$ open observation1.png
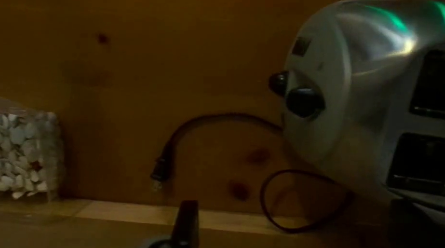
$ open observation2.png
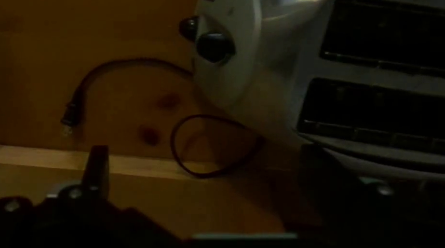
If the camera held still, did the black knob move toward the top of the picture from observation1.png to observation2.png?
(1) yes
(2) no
1
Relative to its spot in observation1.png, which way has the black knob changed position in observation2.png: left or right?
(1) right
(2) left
2
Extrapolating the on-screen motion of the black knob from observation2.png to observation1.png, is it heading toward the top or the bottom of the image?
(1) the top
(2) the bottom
2
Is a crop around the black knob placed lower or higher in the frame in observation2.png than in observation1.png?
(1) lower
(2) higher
2
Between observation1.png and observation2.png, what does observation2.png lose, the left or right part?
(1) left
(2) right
1
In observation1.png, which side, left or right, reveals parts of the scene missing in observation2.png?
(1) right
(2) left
2
